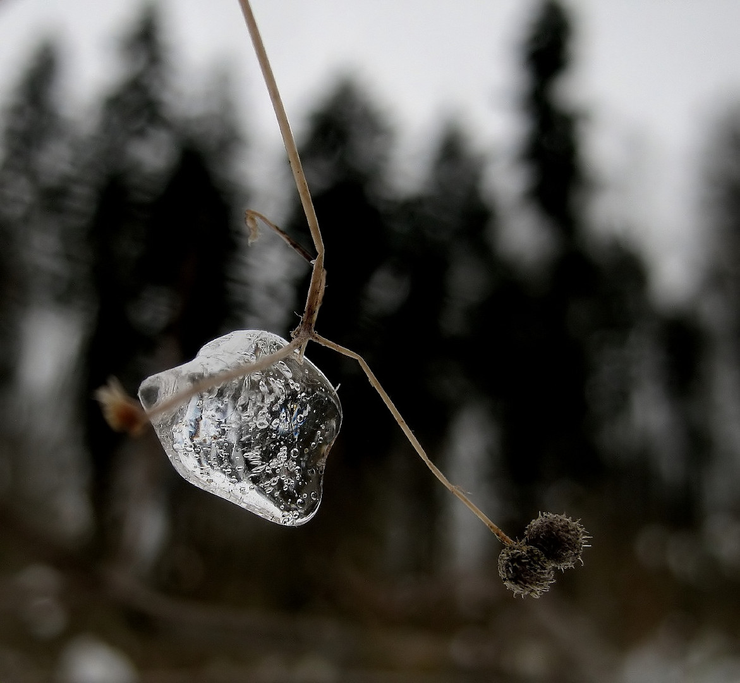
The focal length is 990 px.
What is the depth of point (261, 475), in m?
0.097
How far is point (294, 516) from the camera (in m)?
0.098
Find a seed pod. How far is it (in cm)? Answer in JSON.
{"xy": [557, 539], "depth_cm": 8.8}
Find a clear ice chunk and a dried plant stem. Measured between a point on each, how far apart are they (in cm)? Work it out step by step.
Clear ice chunk: at (249, 427), depth: about 9.6 cm
Dried plant stem: at (411, 436), depth: about 8.9 cm
Offset in the image plane: about 1.5 cm
Depth offset = 9.6 - 8.9 = 0.7 cm
Straight-line distance = sqrt(offset in the image plane^2 + depth offset^2) = sqrt(1.5^2 + 0.7^2) = 1.7 cm
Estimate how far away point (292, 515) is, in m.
0.098
